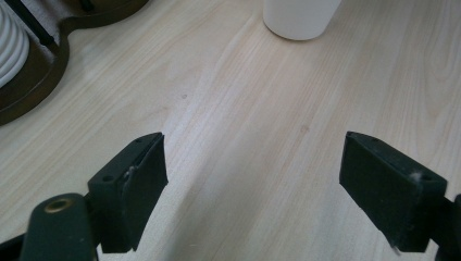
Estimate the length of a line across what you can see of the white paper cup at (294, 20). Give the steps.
Actual size ≈ 5.0 cm
Opposite edges: (264, 20), (329, 20)
Apparent size = 329 - 264 = 65 px
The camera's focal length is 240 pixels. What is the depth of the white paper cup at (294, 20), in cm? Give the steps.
Depth = focal length · actual size / apparent size = 240 · 5.0 / 65 = 18.5 cm
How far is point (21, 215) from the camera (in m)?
0.124
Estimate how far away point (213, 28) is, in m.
0.189
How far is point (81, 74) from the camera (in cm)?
16.2
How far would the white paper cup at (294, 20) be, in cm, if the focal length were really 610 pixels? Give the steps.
Depth = focal length · actual size / apparent size = 610 · 5.0 / 65 = 46.9 cm
